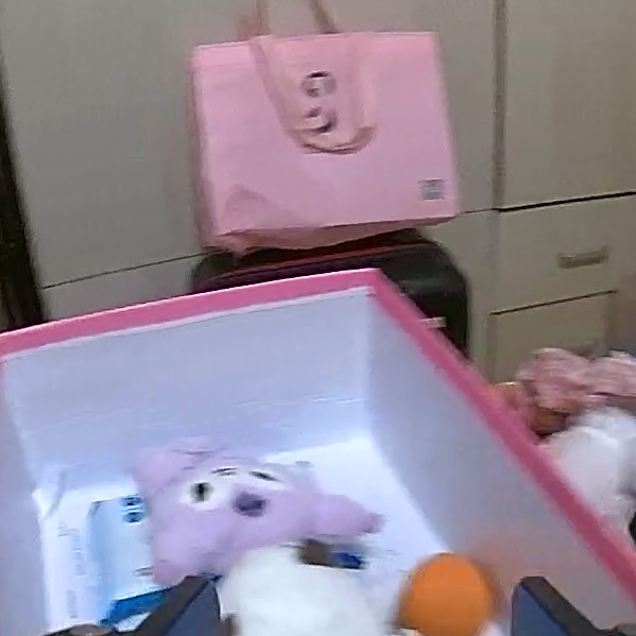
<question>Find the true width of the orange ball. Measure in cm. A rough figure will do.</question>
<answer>About 4 cm across.</answer>
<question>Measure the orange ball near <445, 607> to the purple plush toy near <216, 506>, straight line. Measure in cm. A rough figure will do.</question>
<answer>11 cm</answer>
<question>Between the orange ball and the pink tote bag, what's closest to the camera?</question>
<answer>The orange ball is closer.</answer>
